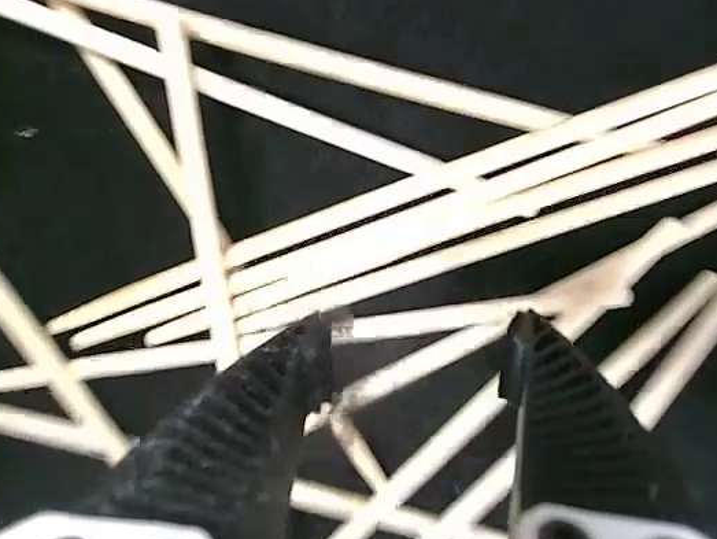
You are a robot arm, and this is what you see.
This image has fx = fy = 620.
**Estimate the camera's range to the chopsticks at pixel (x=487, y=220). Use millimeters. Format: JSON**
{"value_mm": 166}

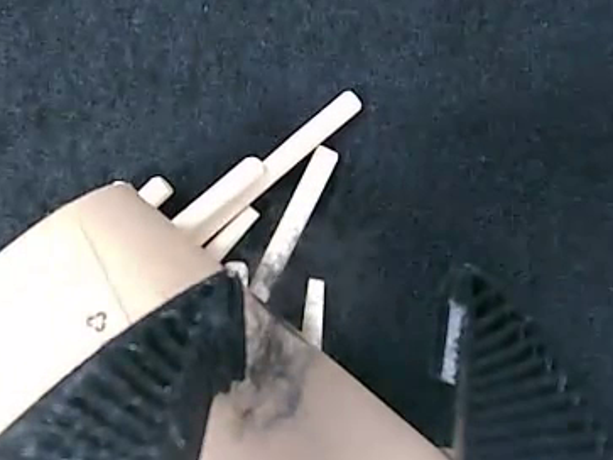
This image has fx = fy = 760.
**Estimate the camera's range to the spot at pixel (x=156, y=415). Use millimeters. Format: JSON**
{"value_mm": 101}

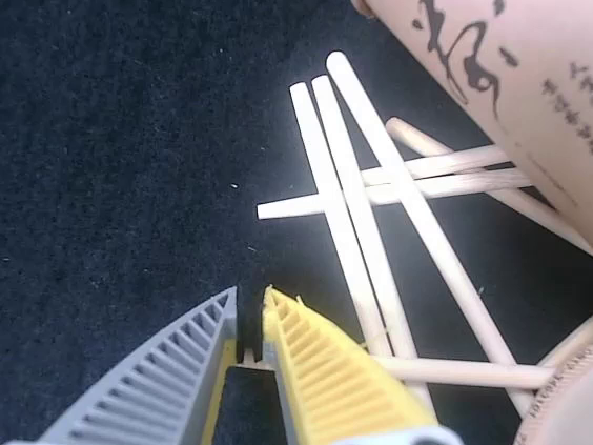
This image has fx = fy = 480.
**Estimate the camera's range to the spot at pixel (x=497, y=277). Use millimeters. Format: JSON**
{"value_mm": 139}

